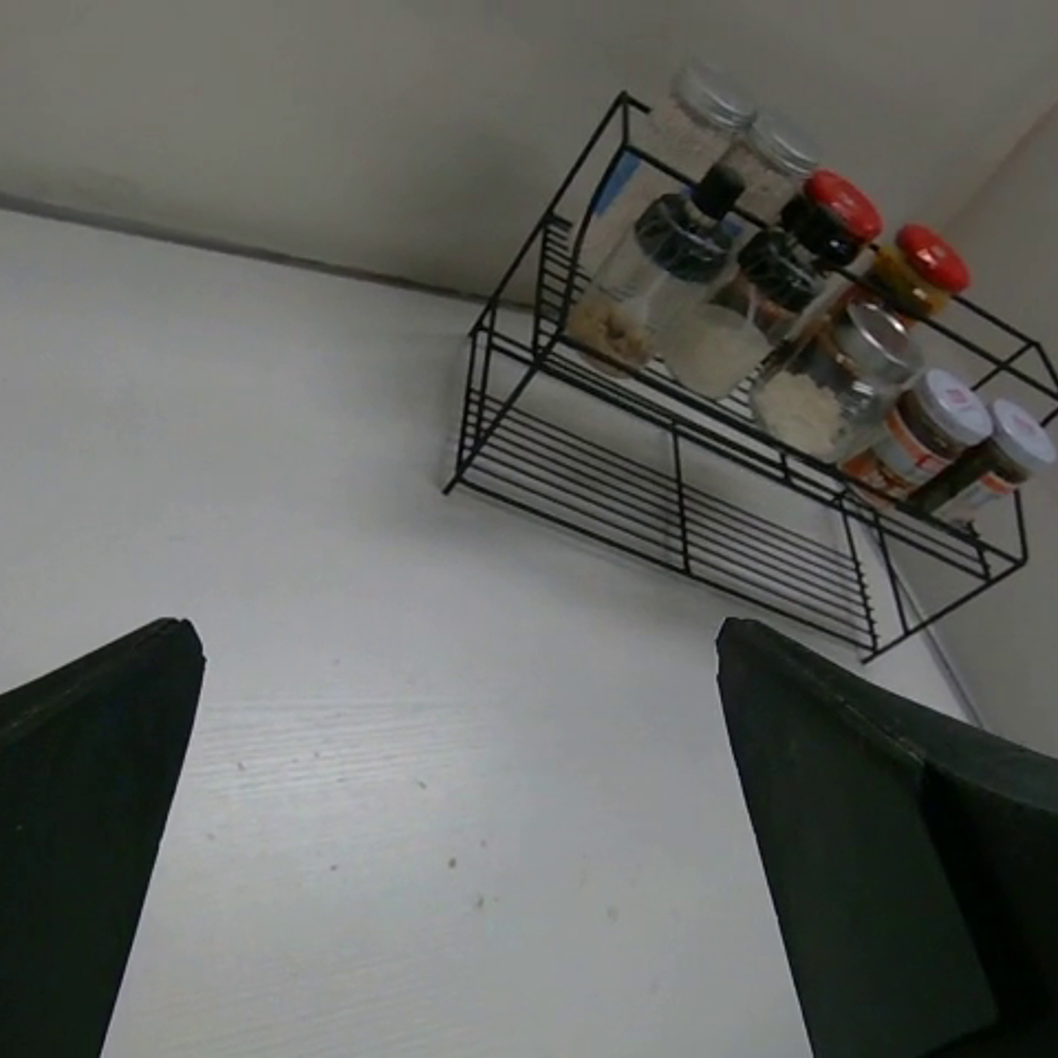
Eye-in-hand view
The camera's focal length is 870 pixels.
Find the true width of the white-lidded jar at (937, 419). Roughly is fine. Reply in plain English.
Answer:
The estimated width of the white-lidded jar at (937, 419) is 58 mm.
From the camera, how far is the white-lidded jar at (937, 419)? Roughly is fine. Reply in plain English.
Answer:
The distance between the lens and the white-lidded jar at (937, 419) is 591 mm.
